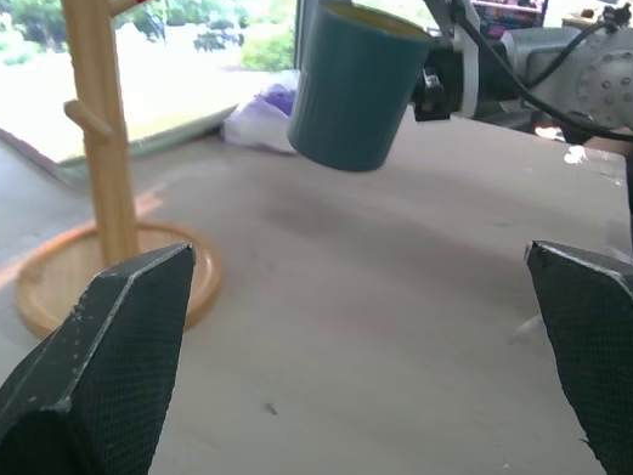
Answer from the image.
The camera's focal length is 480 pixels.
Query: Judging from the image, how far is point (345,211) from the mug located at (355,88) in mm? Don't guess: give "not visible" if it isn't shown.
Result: Close to 124 mm.
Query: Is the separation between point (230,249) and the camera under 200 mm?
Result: no
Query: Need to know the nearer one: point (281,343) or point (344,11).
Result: Point (281,343) is closer.
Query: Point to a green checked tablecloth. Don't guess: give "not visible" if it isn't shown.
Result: not visible
